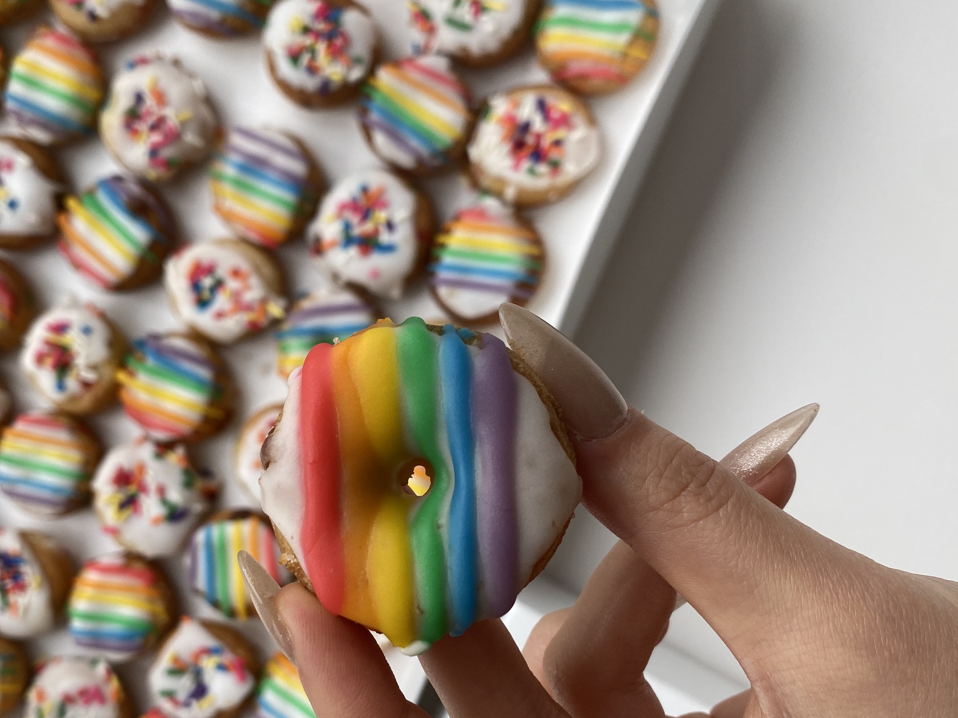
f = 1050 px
Operator: How wide is the mini donut at pixel <417, 439> from the gripper's point of view in millimetres?
Robot: 46 millimetres
